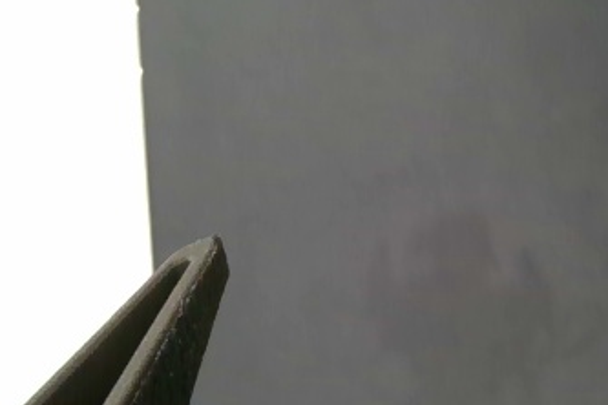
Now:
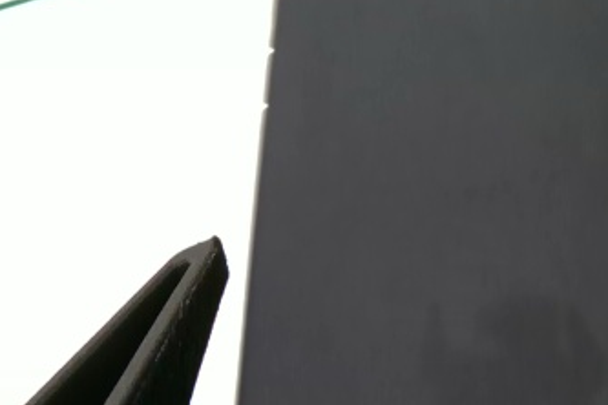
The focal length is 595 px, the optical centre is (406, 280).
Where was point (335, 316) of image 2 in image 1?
[252, 336]
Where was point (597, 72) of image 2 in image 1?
[500, 25]
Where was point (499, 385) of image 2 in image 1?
[437, 391]
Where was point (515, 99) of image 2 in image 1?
[416, 65]
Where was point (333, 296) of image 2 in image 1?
[246, 313]
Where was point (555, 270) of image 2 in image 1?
[481, 257]
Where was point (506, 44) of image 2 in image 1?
[398, 1]
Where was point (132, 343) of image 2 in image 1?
on the gripper
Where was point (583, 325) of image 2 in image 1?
[516, 314]
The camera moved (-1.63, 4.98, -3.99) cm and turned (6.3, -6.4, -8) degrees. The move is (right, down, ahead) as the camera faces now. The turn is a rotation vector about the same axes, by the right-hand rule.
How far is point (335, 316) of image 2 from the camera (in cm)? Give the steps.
In image 1: (252, 336)
Lens distortion: small
Corrected for the turn = (252, 336) rotated by (-6.3, 6.4, 8) degrees = (309, 383)
Parallax in y = 383 − 316 = 67 px
Pixels from centre = 383 − 280 = 103 px
Depth = (focal length × move down − pixels from centre × move ahead) ÷ parallax = (595 × 4.98 − 103 × (-3.99)) ÷ 67 = (2963.1 − (-410.97)) ÷ 67 = 3374.07 ÷ 67 = 50.4 cm
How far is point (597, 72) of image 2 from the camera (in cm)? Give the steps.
In image 1: (500, 25)
Lens distortion: small
Corrected for the turn = (500, 25) rotated by (-6.3, 6.4, 8) degrees = (594, 113)
Parallax in y = 113 − 72 = 41 px
Pixels from centre = 113 − 280 = -167 px
Depth = (focal length × move down − pixels from centre × move ahead) ÷ parallax = (595 × 4.98 − (-167) × (-3.99)) ÷ 41 = (2963.1 − 666.33) ÷ 41 = 2296.77 ÷ 41 = 56.0 cm
